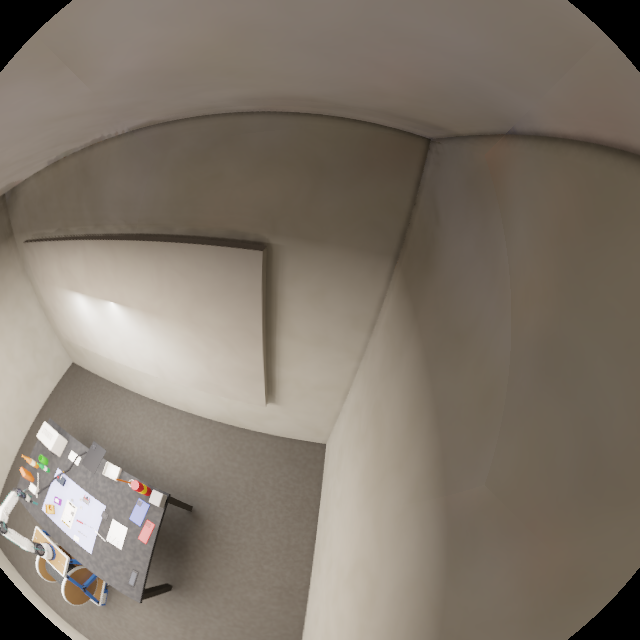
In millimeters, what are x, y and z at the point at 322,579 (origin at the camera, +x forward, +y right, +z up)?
(1100, 19, -1985)

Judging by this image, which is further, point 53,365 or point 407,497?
point 53,365

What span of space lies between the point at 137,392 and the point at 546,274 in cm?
404.3

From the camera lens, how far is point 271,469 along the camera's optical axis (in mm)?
2408

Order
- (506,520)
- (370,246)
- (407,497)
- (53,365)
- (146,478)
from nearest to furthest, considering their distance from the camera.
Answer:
(506,520) < (407,497) < (370,246) < (146,478) < (53,365)

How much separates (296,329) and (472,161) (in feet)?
4.503

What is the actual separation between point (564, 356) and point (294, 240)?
4.001 feet

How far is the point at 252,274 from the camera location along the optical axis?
1257 mm

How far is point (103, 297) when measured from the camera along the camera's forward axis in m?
1.488

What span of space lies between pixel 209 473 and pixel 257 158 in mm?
2982

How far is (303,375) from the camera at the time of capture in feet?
6.315

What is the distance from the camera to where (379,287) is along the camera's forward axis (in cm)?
136.1

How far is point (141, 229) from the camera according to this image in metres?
1.228

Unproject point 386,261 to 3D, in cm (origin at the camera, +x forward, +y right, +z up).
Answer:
(125.6, 35.8, 31.5)

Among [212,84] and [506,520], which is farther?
[212,84]

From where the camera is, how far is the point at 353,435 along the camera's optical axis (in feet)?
4.929

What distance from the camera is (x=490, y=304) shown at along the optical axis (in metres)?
0.446

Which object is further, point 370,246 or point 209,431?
point 209,431

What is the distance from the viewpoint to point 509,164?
0.355 m

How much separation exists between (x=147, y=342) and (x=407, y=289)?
6.744 feet

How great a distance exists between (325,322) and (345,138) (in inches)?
42.42

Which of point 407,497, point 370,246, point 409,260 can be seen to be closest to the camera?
point 407,497

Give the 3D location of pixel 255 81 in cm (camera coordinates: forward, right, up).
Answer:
(38.3, -16.1, 59.3)
